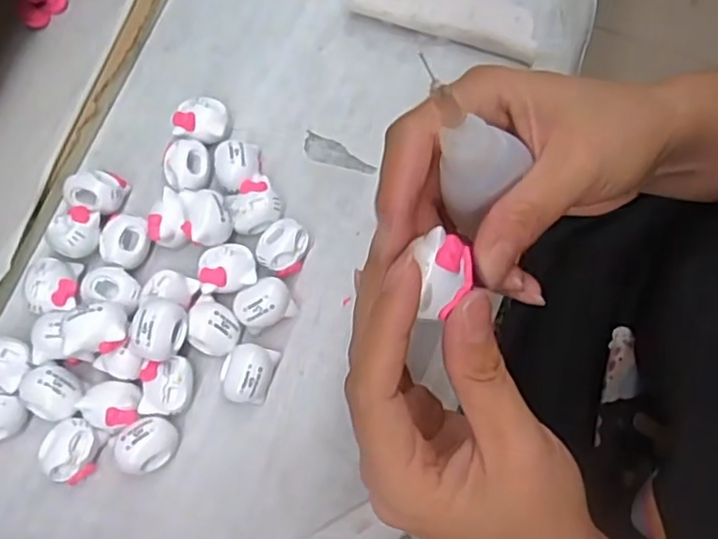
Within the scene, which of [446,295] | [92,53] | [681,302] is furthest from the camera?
[92,53]

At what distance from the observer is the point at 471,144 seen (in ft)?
0.624

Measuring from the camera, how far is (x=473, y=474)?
198mm

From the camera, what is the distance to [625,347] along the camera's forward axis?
1.061 ft

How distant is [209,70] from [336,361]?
163 mm

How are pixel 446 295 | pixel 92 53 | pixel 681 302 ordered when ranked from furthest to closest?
pixel 92 53
pixel 681 302
pixel 446 295

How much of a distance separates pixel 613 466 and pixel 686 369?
0.068 m

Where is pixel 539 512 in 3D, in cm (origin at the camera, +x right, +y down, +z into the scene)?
(5.4, 7.2, 19.6)

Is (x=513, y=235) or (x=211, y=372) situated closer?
(x=513, y=235)

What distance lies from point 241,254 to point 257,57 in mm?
111

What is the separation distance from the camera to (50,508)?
292 millimetres

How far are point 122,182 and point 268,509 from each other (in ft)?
0.540

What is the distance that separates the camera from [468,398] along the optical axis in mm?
199

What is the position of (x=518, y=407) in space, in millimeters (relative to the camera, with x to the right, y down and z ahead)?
(48, 41, 198)

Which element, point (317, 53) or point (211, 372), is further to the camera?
point (317, 53)

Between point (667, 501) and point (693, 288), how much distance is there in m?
0.095

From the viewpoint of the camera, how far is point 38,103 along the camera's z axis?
0.321 metres

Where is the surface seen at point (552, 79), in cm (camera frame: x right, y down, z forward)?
(6.6, -6.5, 22.1)

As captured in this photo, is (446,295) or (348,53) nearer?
(446,295)

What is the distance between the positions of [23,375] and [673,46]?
143.2 centimetres

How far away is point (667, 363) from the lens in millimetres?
285

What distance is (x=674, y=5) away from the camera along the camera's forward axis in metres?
1.344

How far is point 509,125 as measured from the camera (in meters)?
0.216
